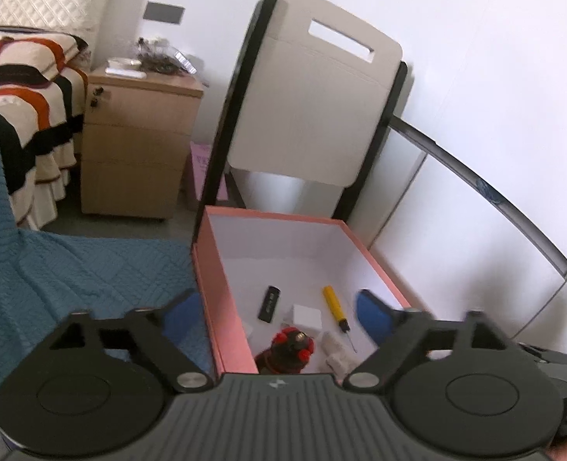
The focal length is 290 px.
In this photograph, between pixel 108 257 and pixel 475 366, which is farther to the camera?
pixel 108 257

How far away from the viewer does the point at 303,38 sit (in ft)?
1.34

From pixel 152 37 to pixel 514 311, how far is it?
59.41 inches

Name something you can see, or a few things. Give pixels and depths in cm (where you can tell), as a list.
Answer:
- blue quilted cover [66, 273]: 38.7 cm
- wooden drawer cabinet [132, 145]: 89.3 cm
- white cube charger [307, 316]: 47.6 cm
- striped bed [27, 110]
- white folding chair [310, 110]: 48.9 cm
- pink box [221, 288]: 37.7 cm

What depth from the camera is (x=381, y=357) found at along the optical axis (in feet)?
0.23

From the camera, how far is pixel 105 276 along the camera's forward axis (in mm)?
420

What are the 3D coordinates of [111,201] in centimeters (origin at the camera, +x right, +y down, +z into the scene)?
(-67.2, -10.8, 99.6)

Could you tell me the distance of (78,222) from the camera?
952 millimetres

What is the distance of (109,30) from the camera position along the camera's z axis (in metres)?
0.86

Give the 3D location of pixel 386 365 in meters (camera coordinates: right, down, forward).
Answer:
(0.026, 0.035, 0.065)

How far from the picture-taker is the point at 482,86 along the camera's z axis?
0.39 meters

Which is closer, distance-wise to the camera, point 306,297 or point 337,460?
point 337,460

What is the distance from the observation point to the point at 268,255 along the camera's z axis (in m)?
0.60

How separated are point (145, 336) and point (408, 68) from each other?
27.16 inches

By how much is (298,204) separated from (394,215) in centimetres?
43.0

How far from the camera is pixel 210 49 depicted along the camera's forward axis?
113.6 centimetres

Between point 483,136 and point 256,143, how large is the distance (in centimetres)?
40.5

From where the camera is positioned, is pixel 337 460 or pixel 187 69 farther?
pixel 187 69
